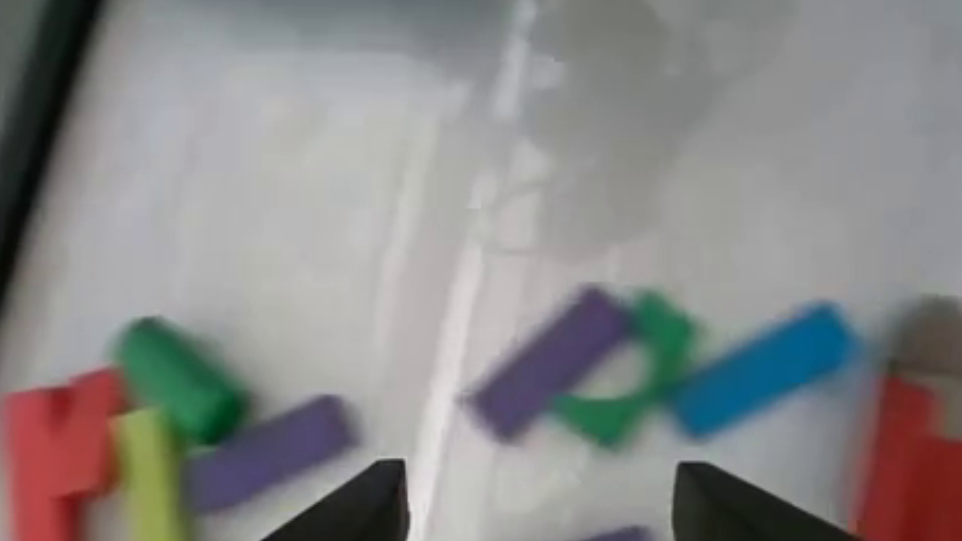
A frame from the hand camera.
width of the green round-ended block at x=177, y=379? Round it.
1 inch.
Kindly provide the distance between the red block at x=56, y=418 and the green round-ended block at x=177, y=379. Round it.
3 inches.
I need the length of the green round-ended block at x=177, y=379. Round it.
3 inches.
